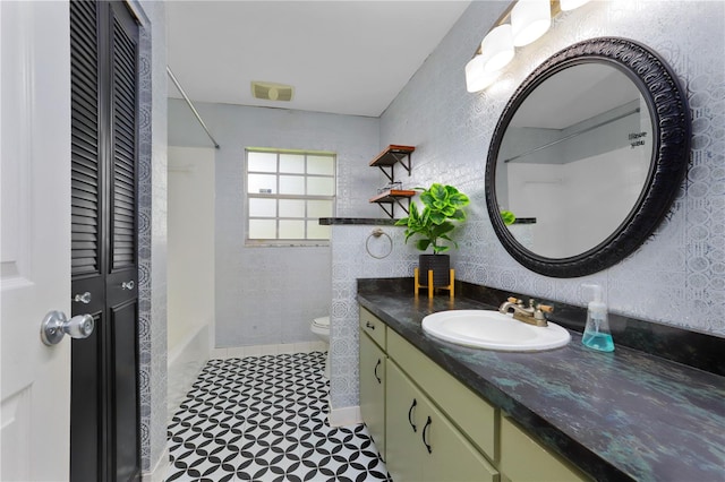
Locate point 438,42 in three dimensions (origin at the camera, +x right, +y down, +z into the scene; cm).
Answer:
(51, -132, 208)

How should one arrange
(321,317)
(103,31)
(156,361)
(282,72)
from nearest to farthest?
(103,31) < (156,361) < (282,72) < (321,317)

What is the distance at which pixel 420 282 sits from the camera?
1.83 metres

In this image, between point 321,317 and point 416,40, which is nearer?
point 416,40

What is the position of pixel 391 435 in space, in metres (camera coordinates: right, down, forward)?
(0.13, 0.86, 1.39)

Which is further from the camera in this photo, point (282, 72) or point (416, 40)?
point (282, 72)

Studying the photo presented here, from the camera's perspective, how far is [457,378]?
831mm

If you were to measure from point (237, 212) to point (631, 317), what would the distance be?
9.71 ft

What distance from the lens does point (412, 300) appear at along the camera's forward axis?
164 cm

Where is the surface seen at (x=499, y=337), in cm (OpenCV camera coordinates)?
(53, 38, 121)

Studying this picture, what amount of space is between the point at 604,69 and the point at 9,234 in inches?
60.5

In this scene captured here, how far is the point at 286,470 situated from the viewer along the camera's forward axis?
1.52 metres

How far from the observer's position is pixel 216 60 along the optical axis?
230cm

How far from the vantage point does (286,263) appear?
3.13 metres

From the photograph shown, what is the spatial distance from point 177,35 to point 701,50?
2.57 m

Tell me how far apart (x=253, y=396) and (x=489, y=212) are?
2.01 meters

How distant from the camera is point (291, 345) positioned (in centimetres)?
311

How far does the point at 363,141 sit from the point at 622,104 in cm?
256

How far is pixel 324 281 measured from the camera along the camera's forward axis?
3.20 metres

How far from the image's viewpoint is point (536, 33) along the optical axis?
122cm

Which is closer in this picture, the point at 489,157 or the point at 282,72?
the point at 489,157

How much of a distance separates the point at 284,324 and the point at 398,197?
1681 mm

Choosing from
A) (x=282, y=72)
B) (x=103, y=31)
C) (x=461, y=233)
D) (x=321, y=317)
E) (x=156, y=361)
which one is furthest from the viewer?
(x=321, y=317)
